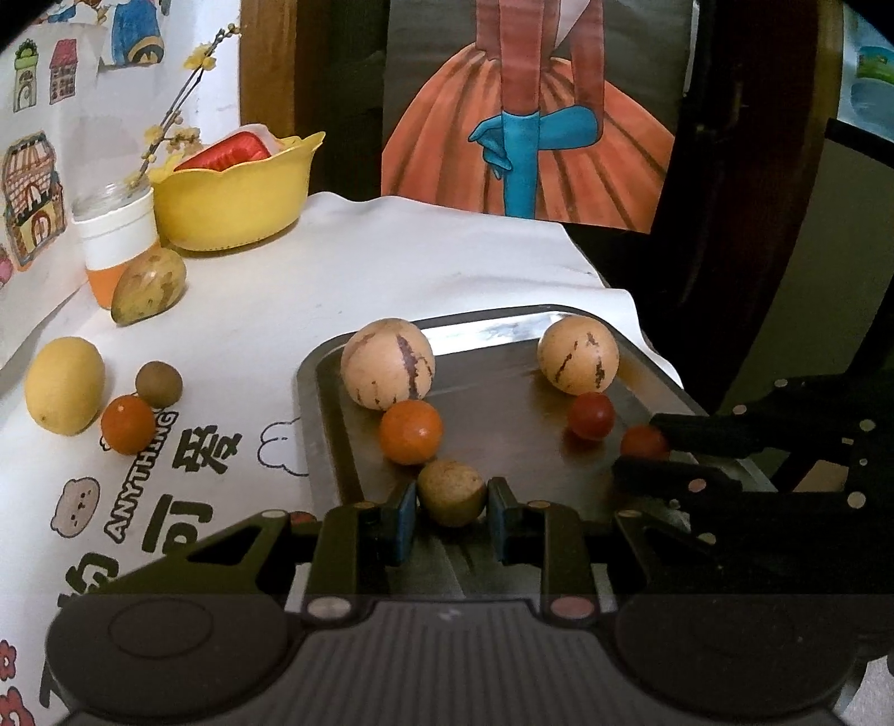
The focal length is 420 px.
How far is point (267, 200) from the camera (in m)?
0.34
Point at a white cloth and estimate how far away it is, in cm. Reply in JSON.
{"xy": [391, 262], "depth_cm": 36.1}
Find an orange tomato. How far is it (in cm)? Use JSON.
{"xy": [410, 431], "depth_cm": 17.5}
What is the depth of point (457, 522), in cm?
15.2
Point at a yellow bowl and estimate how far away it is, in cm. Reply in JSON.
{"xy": [234, 195], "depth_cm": 30.8}
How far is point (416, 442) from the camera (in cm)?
17.4
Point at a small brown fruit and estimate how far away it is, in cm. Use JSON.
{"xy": [452, 492], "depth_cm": 15.0}
